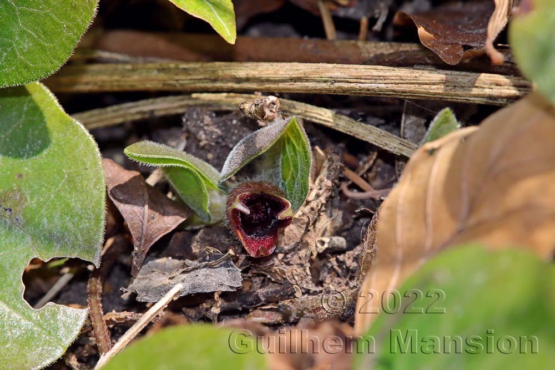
The distance from the camera to the asarum europaeum plant near 246,194 comes out to one hundred thirty-three millimetres.
Judging by eye, the thin twig near 294,79 is one hundred forty-six millimetres from the camera.
Seen from the camera, of point 332,20 and the dry plant debris near 141,209 the further one is point 332,20.
The camera sees the hairy green leaf near 276,158 at a depth of one hundred forty-one millimetres.
The scene depth at the green glossy leaf near 180,173 is one hundred thirty-five millimetres.
Point 480,288 has a depth from the camera of ninety-eight millimetres.
